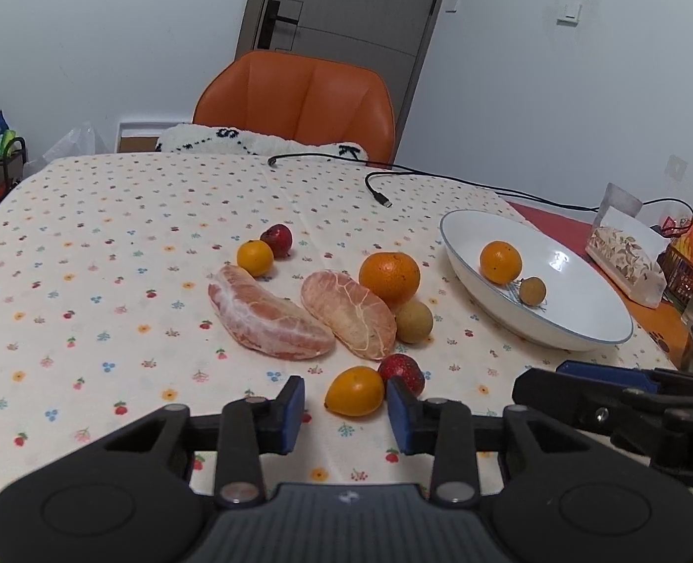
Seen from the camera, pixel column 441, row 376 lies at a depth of 0.21 m.
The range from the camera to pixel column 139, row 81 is 1.24 m.
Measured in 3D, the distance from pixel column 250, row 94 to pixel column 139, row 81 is 0.91 m.
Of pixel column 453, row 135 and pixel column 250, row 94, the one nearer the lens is pixel column 250, row 94.
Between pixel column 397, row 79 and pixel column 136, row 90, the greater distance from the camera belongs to pixel column 397, row 79.
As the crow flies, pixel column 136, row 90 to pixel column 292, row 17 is 0.74 m.
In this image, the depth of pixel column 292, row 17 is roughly 1.30 m.
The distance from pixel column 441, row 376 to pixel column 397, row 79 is 1.78 m.
